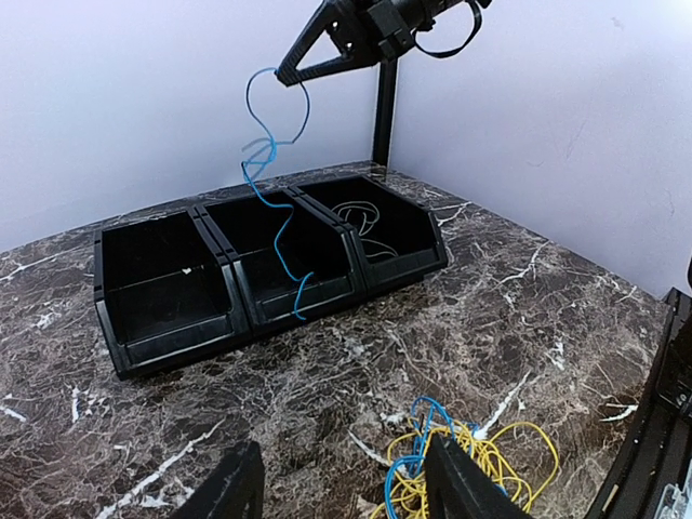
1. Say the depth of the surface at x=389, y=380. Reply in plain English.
The surface at x=389, y=380 sits 0.305 m from the camera.
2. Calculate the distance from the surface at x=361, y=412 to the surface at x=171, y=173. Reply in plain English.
The distance separating the surface at x=361, y=412 and the surface at x=171, y=173 is roughly 0.550 m.
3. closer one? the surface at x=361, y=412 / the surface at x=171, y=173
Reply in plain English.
Of the surface at x=361, y=412 and the surface at x=171, y=173, the one in front from the camera's view is the surface at x=361, y=412.
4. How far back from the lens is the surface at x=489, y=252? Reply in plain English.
The depth at the surface at x=489, y=252 is 0.506 m.
